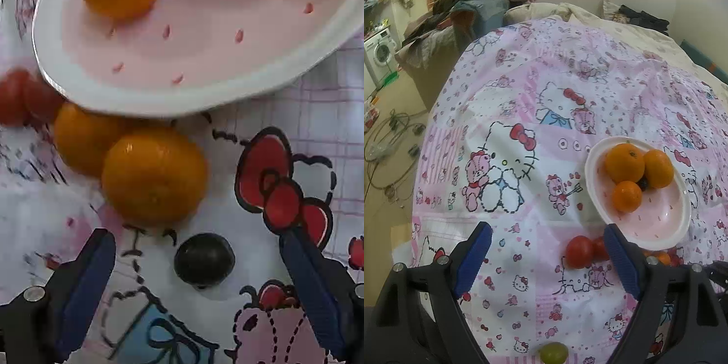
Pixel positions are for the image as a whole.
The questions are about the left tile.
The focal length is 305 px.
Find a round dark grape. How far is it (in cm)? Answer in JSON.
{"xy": [205, 260], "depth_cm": 12.0}
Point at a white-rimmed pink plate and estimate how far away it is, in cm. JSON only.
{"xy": [310, 58], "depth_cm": 9.8}
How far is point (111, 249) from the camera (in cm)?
10.6
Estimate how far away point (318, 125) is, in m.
0.118
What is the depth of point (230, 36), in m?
0.140
